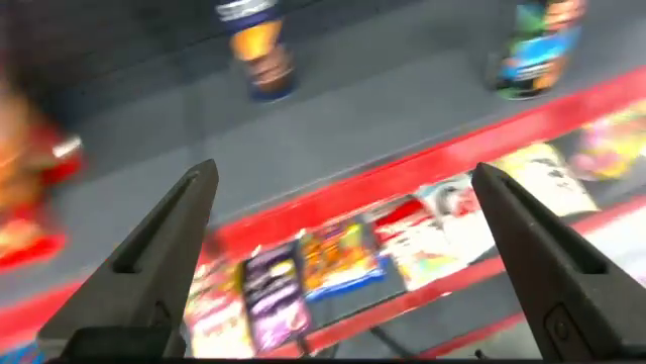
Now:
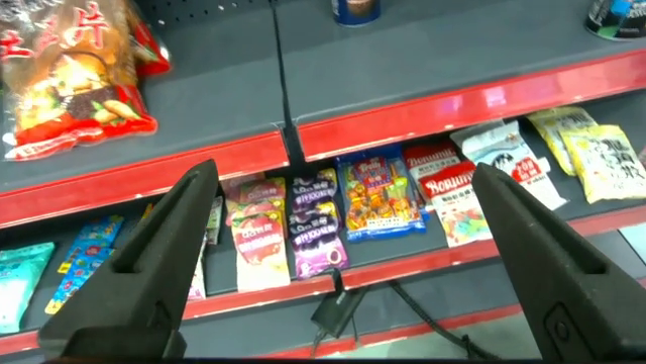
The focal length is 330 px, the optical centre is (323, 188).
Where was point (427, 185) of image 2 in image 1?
[380, 229]
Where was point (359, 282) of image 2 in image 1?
[326, 344]
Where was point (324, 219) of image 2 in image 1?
[279, 282]
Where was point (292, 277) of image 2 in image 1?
[255, 351]
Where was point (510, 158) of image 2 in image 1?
[454, 191]
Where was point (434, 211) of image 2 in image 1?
[388, 257]
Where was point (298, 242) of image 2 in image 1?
[256, 311]
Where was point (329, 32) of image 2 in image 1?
[247, 111]
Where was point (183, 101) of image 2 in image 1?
[95, 208]
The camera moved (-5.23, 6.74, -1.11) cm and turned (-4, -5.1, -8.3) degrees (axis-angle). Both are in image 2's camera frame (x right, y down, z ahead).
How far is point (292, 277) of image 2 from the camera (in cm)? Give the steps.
Same point in image 1: (255, 351)
Lens distortion: small
With the camera's turn undone = (255, 351) rotated by (4, 5.1, 8.3) degrees = (267, 312)
Disparity in y = 312 - 277 = 35 px
Pixels from centre = 312 - 188 = 124 px
Depth = (focal length * move down - pixels from centre * move ahead) / disparity = (330 * 6.74 - 124 * (-1.11)) / 35 = (2224.2 - (-137.64)) / 35 = 2361.84 / 35 = 67.5 cm
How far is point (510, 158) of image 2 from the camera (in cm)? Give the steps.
Same point in image 1: (454, 191)
Lens distortion: small
With the camera's turn undone = (454, 191) rotated by (4, 5.1, 8.3) degrees = (489, 190)
Disparity in y = 190 - 158 = 32 px
Pixels from centre = 190 - 188 = 2 px
Depth = (focal length * move down - pixels from centre * move ahead) / disparity = (330 * 6.74 - 2 * (-1.11)) / 32 = (2224.2 - (-2.22)) / 32 = 2226.42 / 32 = 69.6 cm
